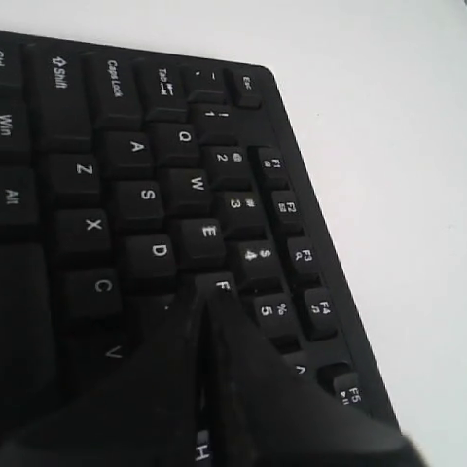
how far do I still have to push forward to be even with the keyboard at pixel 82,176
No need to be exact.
Approx. 4 centimeters.
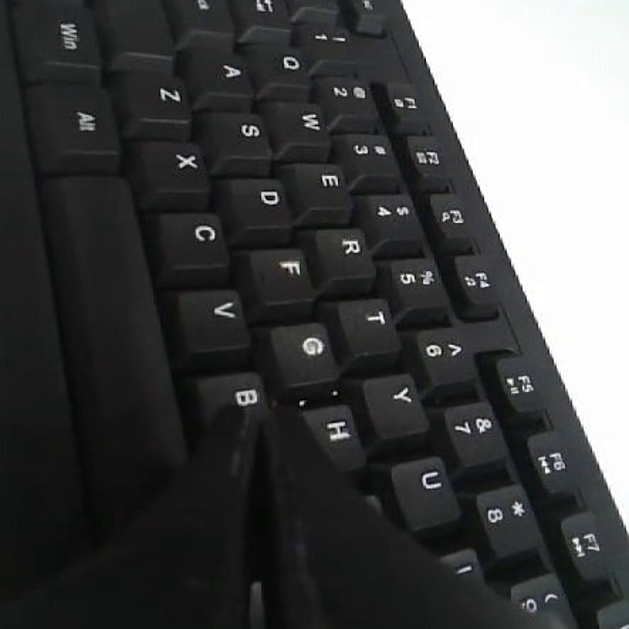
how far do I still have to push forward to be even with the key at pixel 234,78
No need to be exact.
Approx. 9 centimeters.
